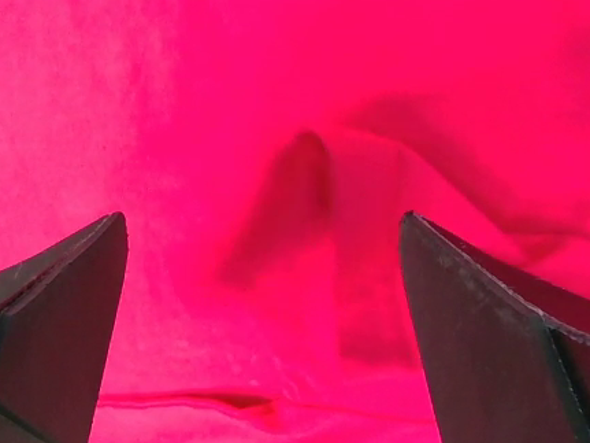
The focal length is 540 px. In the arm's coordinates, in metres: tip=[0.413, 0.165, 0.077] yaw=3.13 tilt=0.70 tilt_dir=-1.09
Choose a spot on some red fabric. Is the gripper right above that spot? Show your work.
Red fabric: pixel (270, 39)
Going straight down, the gripper lands at: (320, 172)
Gap right in the image ≈ -0.019 m
Gap up in the image ≈ 0.049 m
Image right, in the arm's axes = (cos(yaw), sin(yaw)) = (cos(3.13), sin(3.13)) = (-1.000, 0.012)
Image up, in the arm's axes = (-sin(yaw), cos(yaw)) = (-0.012, -1.000)
Move = gap right × image right + gap up × image up = -0.019 × (-1.000, 0.012) + 0.049 × (-0.012, -1.000) = (0.018, -0.049) m
New position = tip + move = (0.413, 0.165) + (0.018, -0.049) = (0.431, 0.116) m
Distance to move = √(0.018² + (-0.049)²) = 0.052 m
Lined up (within 0.02 m)? 0.052 ≥ 0.02, so no
